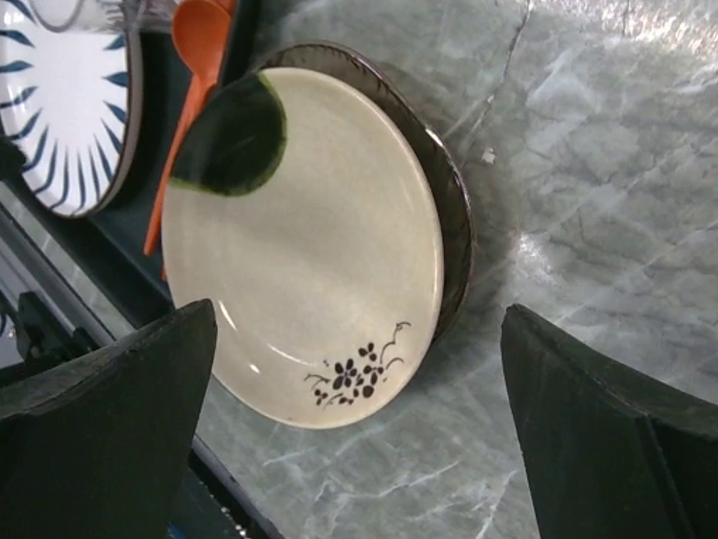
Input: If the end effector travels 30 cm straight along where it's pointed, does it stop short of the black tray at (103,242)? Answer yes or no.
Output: No.
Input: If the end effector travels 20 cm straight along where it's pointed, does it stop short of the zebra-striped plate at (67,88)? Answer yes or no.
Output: Yes.
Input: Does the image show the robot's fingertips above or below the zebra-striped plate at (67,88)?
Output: Below.
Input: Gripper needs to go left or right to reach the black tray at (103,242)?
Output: Left.
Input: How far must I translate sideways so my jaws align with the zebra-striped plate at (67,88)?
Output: 214 mm left.
